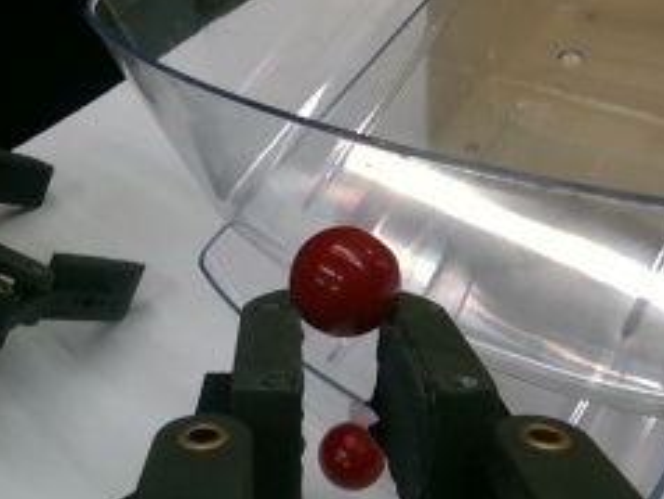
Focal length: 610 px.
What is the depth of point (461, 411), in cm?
7.5
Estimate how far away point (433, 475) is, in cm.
7.7
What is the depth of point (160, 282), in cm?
25.1
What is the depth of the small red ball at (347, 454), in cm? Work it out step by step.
True size ≈ 1.6 cm
Endpoints: (327, 434), (374, 481)
Apparent size = sqrt((374 - 327)^2 + (481 - 434)^2) = 66 px
Distance = focal length * true size / apparent size = 610 * 1.6 / 66 = 14.8 cm
